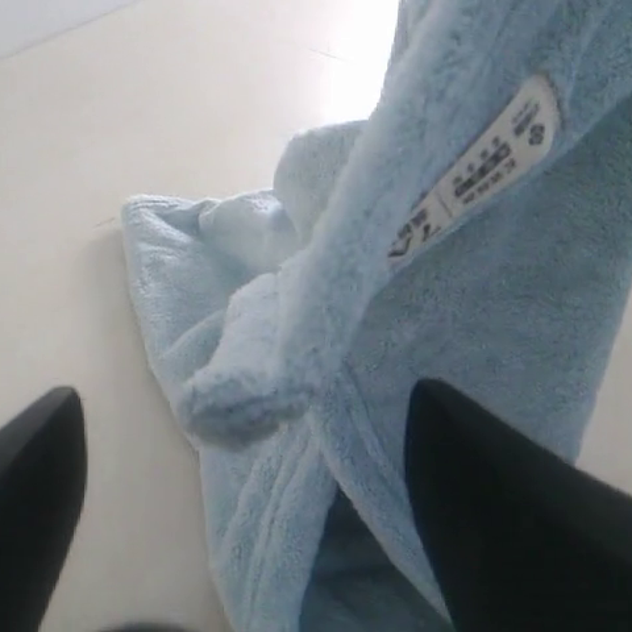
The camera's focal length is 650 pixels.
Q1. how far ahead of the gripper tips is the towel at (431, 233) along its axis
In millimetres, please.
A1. Something like 75 millimetres.

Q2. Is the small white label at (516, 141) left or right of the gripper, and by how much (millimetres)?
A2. Something like 65 millimetres to the right.

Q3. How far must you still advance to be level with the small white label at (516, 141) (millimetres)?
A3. Something like 64 millimetres.

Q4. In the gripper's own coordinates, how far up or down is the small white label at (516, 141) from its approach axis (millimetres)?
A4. Move 49 millimetres up.

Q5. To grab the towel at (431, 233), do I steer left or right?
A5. The answer is right.

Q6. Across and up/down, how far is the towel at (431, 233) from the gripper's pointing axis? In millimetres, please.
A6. Move the gripper 50 millimetres to the right and 22 millimetres up.

